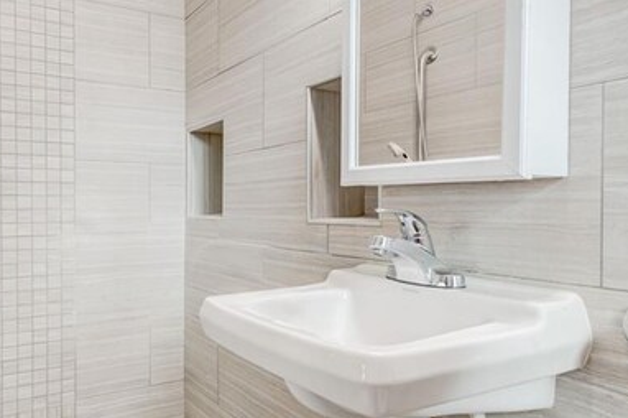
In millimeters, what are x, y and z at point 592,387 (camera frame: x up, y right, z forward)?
(-283, 433, 894)

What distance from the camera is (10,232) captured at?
1.81 metres

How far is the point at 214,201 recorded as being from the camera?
2.26 metres

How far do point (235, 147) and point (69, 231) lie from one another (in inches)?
28.2

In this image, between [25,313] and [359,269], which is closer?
[359,269]

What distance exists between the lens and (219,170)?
2286mm

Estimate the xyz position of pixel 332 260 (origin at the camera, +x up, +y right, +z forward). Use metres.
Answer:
(-0.14, 0.04, 1.44)

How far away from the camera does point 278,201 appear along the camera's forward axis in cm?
164

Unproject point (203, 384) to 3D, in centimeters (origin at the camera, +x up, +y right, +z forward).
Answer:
(-69, -44, 205)

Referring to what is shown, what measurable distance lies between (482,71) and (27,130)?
1.58 m

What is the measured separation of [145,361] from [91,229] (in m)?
0.58

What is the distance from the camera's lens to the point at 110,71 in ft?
6.76

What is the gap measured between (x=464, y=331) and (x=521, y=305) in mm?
143

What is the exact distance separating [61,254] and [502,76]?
162cm

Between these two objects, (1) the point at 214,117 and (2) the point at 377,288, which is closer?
(2) the point at 377,288

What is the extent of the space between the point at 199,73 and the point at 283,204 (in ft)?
2.65

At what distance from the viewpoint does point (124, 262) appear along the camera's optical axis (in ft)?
6.75

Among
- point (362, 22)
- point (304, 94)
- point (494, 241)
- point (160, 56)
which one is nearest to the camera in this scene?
point (494, 241)

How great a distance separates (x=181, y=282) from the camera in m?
2.19

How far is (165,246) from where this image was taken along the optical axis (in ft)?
7.08

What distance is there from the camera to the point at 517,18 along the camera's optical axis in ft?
3.09

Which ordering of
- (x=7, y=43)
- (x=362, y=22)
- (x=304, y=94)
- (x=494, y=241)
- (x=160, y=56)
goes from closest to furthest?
(x=494, y=241), (x=362, y=22), (x=304, y=94), (x=7, y=43), (x=160, y=56)
